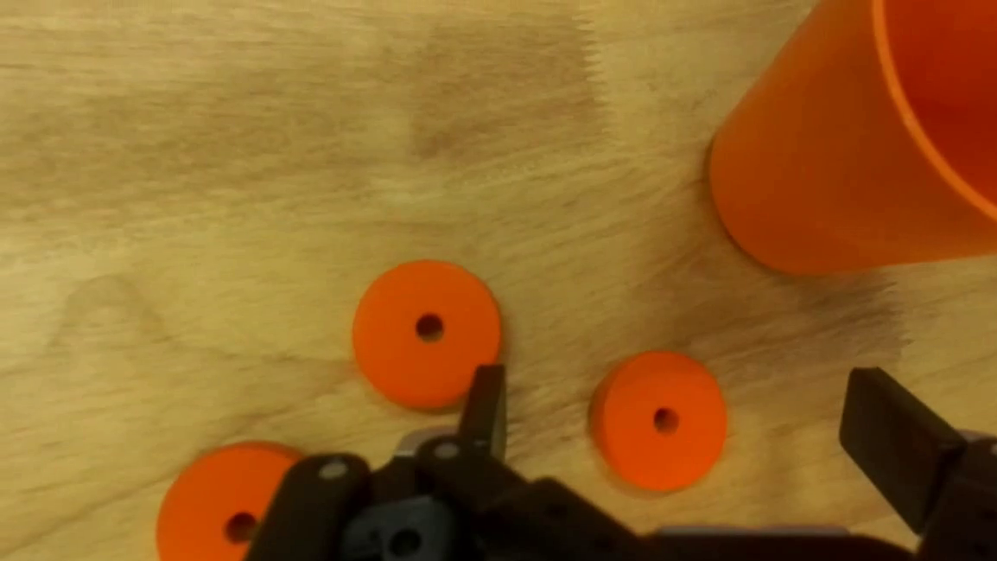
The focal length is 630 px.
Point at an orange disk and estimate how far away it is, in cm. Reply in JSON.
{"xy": [428, 329], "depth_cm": 16.1}
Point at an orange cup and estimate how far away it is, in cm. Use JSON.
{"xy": [908, 152], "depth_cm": 11.1}
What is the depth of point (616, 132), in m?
0.187
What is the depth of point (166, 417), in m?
0.149
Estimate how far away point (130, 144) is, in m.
0.155
